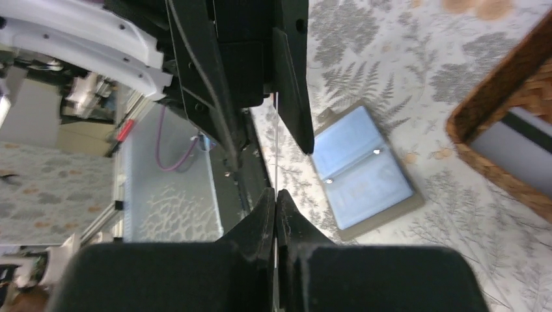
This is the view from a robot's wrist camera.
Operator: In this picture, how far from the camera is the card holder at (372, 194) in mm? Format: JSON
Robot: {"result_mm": 319}
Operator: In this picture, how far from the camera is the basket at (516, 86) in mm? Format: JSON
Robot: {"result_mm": 262}
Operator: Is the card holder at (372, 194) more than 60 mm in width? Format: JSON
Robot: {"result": true}
